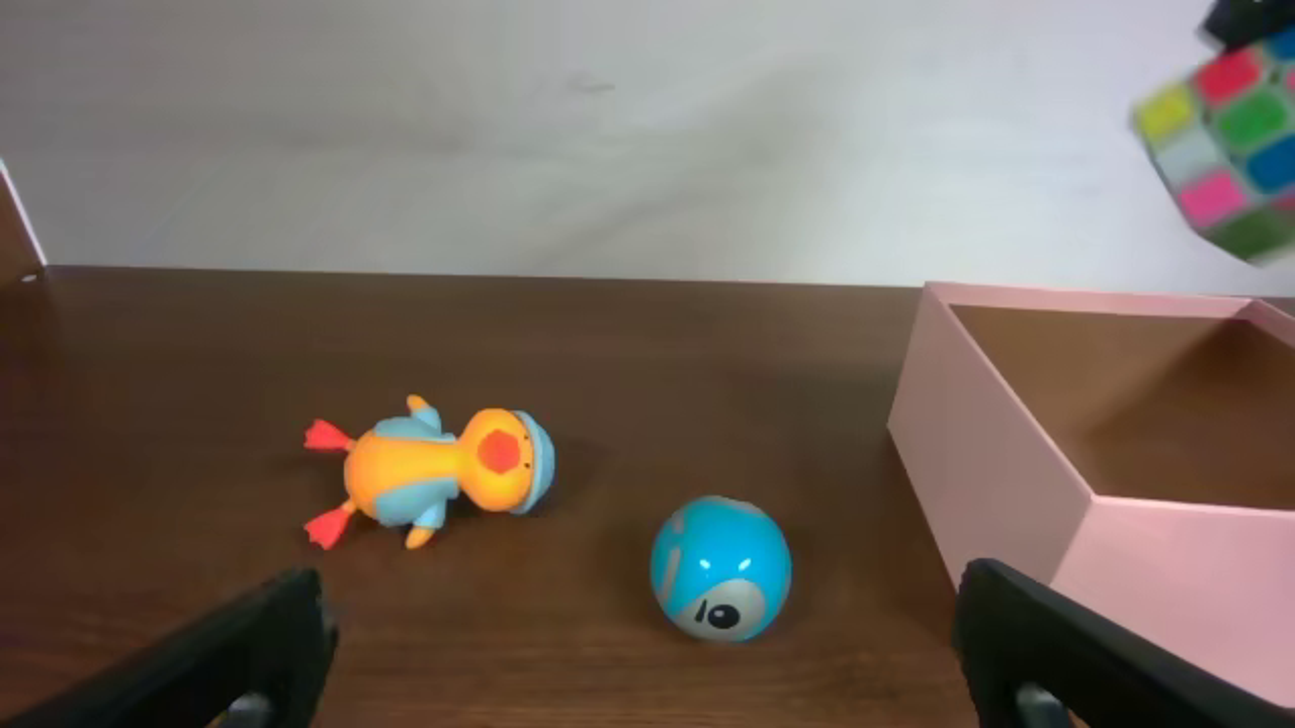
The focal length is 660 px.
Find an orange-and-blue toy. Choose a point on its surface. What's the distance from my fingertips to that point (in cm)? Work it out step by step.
Where the fingertips would meet: at (643, 597), depth ≈ 9.5 cm
Orange-and-blue toy: at (411, 464), depth ≈ 31.1 cm
Forward = object depth − fingertip depth = 31.1 − 9.5 = 21.6 cm
Right of the fingertips ≈ -11.2 cm
Down from the fingertips ≈ 1.3 cm
Total distance = √(forward² + right² + down²) = √(21.6² + (-11.2)² + 1.3²) = 24.4 cm
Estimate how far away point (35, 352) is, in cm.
47.3
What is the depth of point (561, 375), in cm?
47.0
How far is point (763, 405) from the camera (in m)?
0.447
